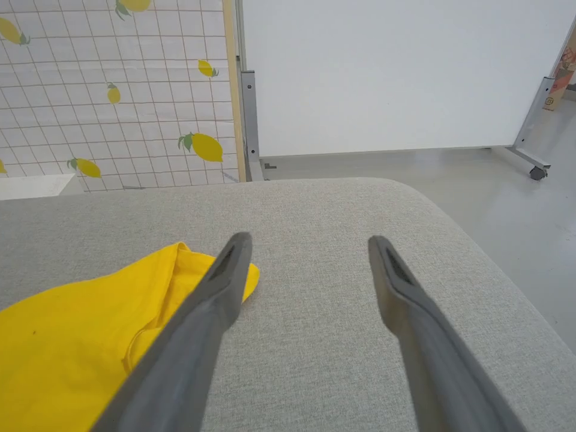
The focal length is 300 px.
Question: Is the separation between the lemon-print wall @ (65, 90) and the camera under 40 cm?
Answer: No.

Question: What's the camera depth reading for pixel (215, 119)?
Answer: 80.1 cm.

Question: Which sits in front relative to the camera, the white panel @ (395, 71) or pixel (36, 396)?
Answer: Pixel (36, 396).

